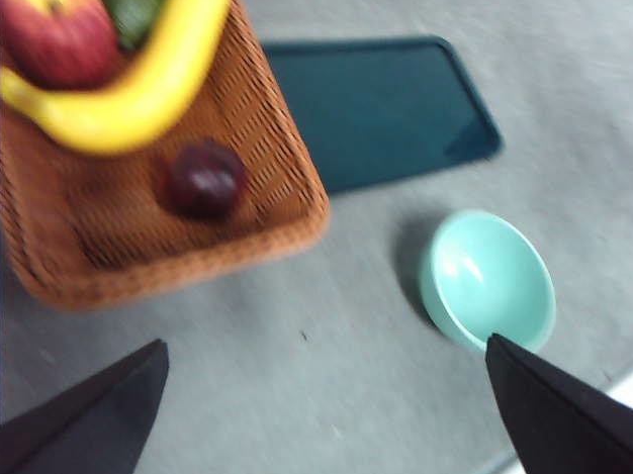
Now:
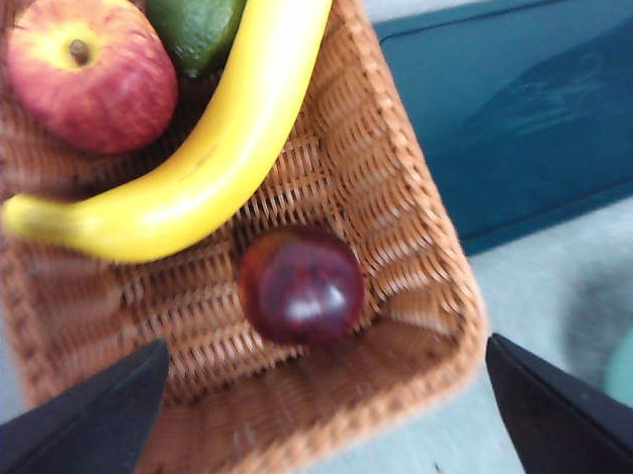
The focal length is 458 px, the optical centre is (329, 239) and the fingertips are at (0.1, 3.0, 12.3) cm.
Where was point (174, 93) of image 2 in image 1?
[114, 47]
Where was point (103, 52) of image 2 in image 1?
[71, 8]
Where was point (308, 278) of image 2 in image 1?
[207, 160]
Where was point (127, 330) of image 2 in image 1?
[70, 217]
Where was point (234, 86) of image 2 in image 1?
[155, 44]
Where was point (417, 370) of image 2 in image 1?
[278, 225]
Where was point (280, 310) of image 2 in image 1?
[187, 178]
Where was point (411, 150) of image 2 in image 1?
[279, 101]
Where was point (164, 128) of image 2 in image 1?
[104, 74]
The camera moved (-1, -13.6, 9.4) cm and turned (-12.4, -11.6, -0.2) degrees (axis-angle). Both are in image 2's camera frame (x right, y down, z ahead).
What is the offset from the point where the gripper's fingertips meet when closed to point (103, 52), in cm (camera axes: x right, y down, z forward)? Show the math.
Same point in image 1: (71, 8)
Lens distortion: small
Without the rotation = (71, 8) rotated by (12.4, 11.6, 0.2) degrees = (157, -104)
Shift in y = -104 − 52 = -156 px
Pixels from centre = -104 − 239 = -343 px
Depth = (focal length × move down − pixels from centre × move ahead) ÷ shift = (458 × (-13.6) − (-343) × 9.4) ÷ (-156) = (-6228.8 − (-3224.2)) ÷ (-156) = -3004.6 ÷ (-156) = 19.3 cm
Right of the camera = (x − centre x) × depth ÷ focal length = (103 − 329) × 19.3 ÷ 458 = -9.5 cm
Down from the camera = (y − centre y) × depth ÷ focal length = (52 − 239) × 19.3 ÷ 458 = -7.9 cm
Offset = (right, down, depth) − fingertips = (-9.5, -7.9, 19.3) − (0.1, 3.0, 12.3) = (-9.6, -10.9, 7.0) cm
Between the fingers? no
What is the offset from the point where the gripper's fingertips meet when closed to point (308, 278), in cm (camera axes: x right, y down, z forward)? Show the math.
Same point in image 1: (207, 160)
Lens distortion: small
Without the rotation = (207, 160) rotated by (12.4, 11.6, 0.2) degrees = (299, 56)
Shift in y = 56 − 278 = -222 px
Pixels from centre = 56 − 239 = -183 px
Depth = (focal length × move down − pixels from centre × move ahead) ÷ shift = (458 × (-13.6) − (-183) × 9.4) ÷ (-222) = (-6228.8 − (-1720.2)) ÷ (-222) = -4508.6 ÷ (-222) = 20.3 cm
Right of the camera = (x − centre x) × depth ÷ focal length = (308 − 329) × 20.3 ÷ 458 = -0.9 cm
Down from the camera = (y − centre y) × depth ÷ focal length = (278 − 239) × 20.3 ÷ 458 = 1.7 cm
Offset = (right, down, depth) − fingertips = (-0.9, 1.7, 20.3) − (0.1, 3.0, 12.3) = (-1.0, -1.3, 8.0) cm
Between the fingers? no
